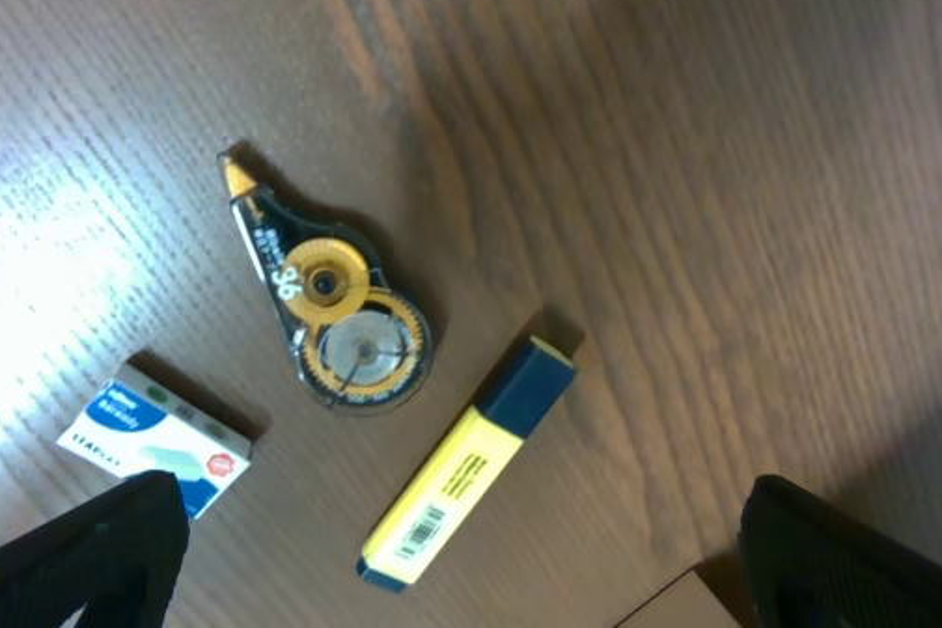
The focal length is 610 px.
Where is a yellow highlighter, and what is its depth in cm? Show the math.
Position in the image: (484, 440)
Endpoints: (373, 582), (555, 350)
Size in pixels = sqrt((555 - 373)**2 + (582 - 350)**2) = 295 px
Real size ~ 11.5 cm
Distance from the camera = focal length * real size / size in pixels = 610 * 11.5 / 295 = 23.8 cm
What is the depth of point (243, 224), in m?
0.187
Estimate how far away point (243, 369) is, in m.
0.211
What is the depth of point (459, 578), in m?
0.259
